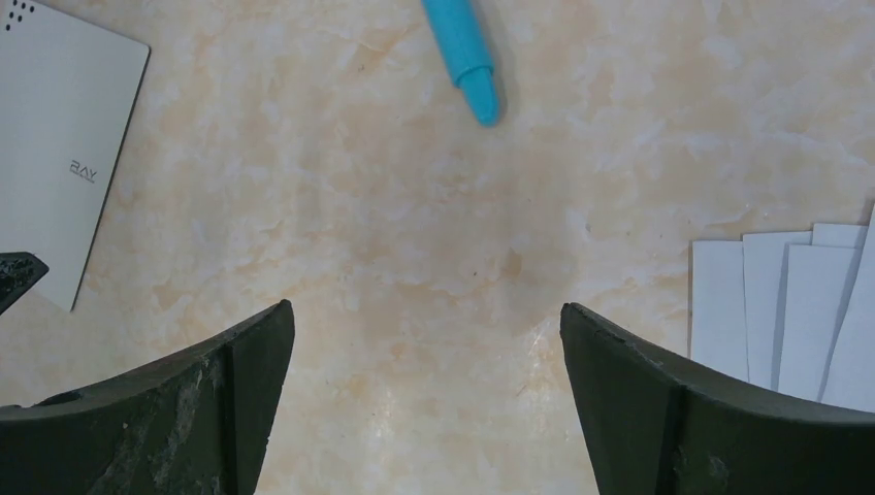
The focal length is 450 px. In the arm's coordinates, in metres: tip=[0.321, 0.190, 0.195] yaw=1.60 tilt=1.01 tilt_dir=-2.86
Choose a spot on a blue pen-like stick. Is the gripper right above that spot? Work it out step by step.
Blue pen-like stick: at (454, 25)
Spot straight below the gripper: (525, 300)
Gap right in the picture ≈ -0.038 m
Gap up in the picture ≈ 0.188 m
Picture right, in the arm's axes = (cos(yaw), sin(yaw)) = (cos(1.60), sin(1.60)) = (-0.029, 1.000)
Picture up, in the arm's axes = (-sin(yaw), cos(yaw)) = (-1.000, -0.029)
Move = gap right × picture right + gap up × picture up = -0.038 × (-0.029, 1.000) + 0.188 × (-1.000, -0.029) = (-0.187, -0.043) m
New position = tip + move = (0.321, 0.190) + (-0.187, -0.043) = (0.134, 0.147) m
Length of the move = √((-0.187)² + (-0.043)²) = 0.192 m
Lined up (within 0.02 m)? 0.192 ≥ 0.02, so no
